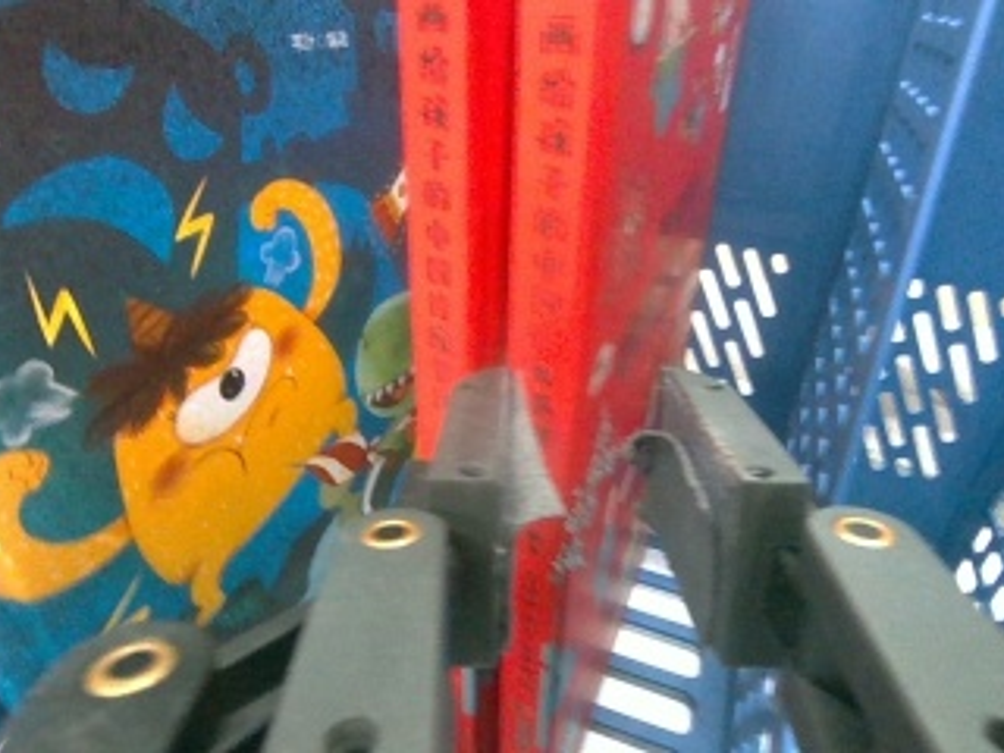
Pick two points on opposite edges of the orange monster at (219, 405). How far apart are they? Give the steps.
True size ~ 10.8 cm
Edge pixels: (49, 595), (337, 275)
Apparent size = sqrt((337 - 49)**2 + (595 - 275)**2) = 431 px
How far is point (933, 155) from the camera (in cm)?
14.7
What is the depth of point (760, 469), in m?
0.077
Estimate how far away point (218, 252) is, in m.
0.163
